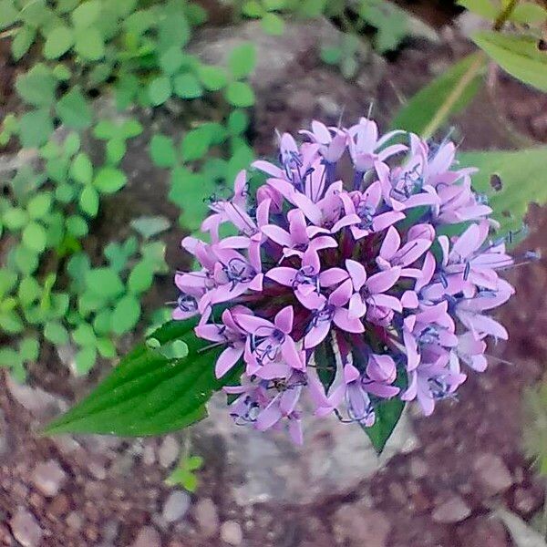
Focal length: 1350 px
**Question:** How far into the scene is the gray stone at <293, 463>, counting from the camera?
[A] 7 inches
[B] 30 inches
[C] 15 inches
[D] 4 inches
**Answer:** C

